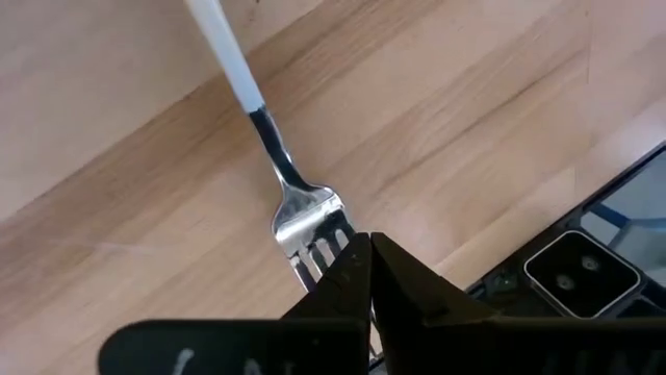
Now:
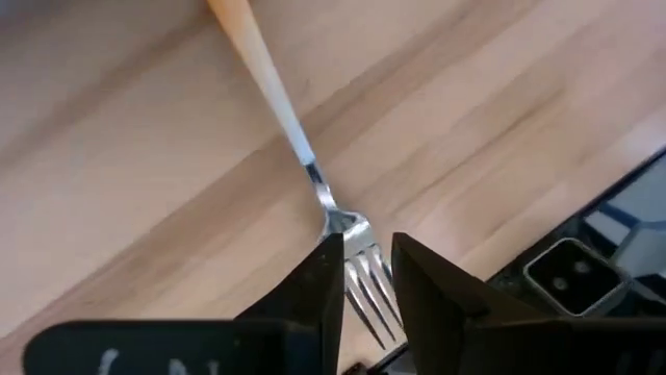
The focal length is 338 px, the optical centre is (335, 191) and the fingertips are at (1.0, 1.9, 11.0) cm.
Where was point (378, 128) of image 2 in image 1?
[355, 77]
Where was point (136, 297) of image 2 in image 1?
[32, 288]
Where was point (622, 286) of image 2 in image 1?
[638, 285]
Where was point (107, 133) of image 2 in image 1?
out of view
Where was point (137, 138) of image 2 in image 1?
out of view
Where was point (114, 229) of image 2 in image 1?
out of view
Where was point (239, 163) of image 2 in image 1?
[162, 110]
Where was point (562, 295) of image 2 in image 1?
[566, 295]
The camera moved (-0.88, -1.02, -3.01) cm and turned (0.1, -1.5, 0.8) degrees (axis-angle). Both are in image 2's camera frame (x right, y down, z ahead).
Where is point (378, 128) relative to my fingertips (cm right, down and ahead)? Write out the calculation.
Match in image 1: (355, 77)
Lens distortion: small
Without the rotation = (355, 77) rotated by (-0.1, 1.5, -0.8) degrees = (362, 77)
Shift in y = 77 - 128 = -51 px
Pixels from centre = 77 - 191 = -114 px
Depth = (focal length · move down - pixels from centre · move ahead) / shift = (338 · (-1.02) - (-114) · (-3.01)) / (-51) = (-344.76 - 343.14) / (-51) = -687.9 / (-51) = 13.5 cm
Right of the camera = (x - centre x) · depth / focal length = (378 - 335) · 13.5 / 338 = 1.7 cm
Down from the camera = (y - centre y) · depth / focal length = (128 - 191) · 13.5 / 338 = -2.5 cm
Offset = (right, down, depth) - fingertips = (1.7, -2.5, 13.5) - (1.0, 1.9, 11.0) = (0.7, -4.4, 2.5) cm
Would closing now pinch that exact spot? no
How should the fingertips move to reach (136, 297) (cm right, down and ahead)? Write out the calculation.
Match in image 1: (32, 288)
Lens distortion: small
Without the rotation = (32, 288) rotated by (-0.1, 1.5, -0.8) degrees = (49, 291)
Shift in x = 49 - 136 = -87 px
Pixels from centre = 49 - 335 = -286 px
Depth = (focal length · move right - pixels from centre · move ahead) / shift = (338 · (-0.88) - (-286) · (-3.01)) / (-87) = (-297.44 - 860.86) / (-87) = -1158.3 / (-87) = 13.3 cm
Right of the camera = (x - centre x) · depth / focal length = (136 - 335) · 13.3 / 338 = -7.8 cm
Down from the camera = (y - centre y) · depth / focal length = (297 - 191) · 13.3 / 338 = 4.2 cm
Offset = (right, down, depth) - fingertips = (-7.8, 4.2, 13.3) - (1.0, 1.9, 11.0) = (-8.8, 2.3, 2.3) cm
Would closing now pinch that exact spot? no
